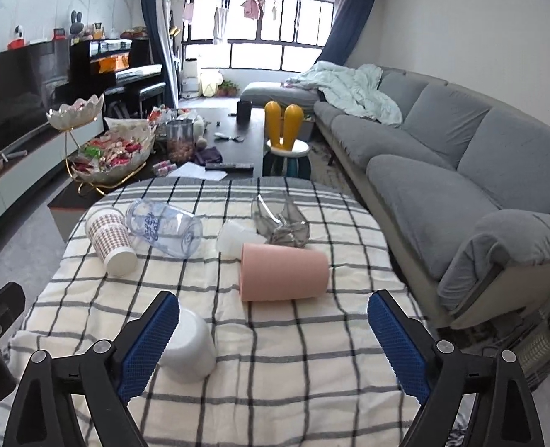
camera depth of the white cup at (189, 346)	19.8 cm
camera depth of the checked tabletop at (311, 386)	23.2 cm
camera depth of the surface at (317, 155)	203.8 cm
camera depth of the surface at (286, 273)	29.1 cm
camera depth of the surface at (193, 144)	82.8 cm
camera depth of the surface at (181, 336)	20.2 cm
